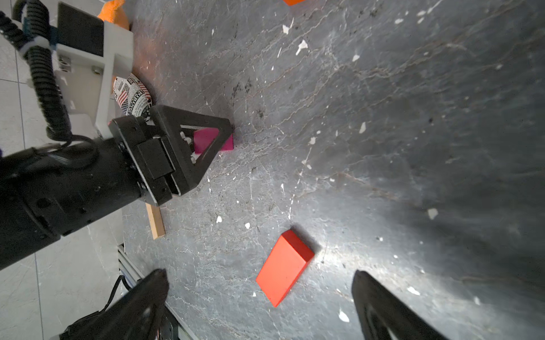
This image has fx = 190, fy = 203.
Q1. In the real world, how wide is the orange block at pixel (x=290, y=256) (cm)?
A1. 3.0 centimeters.

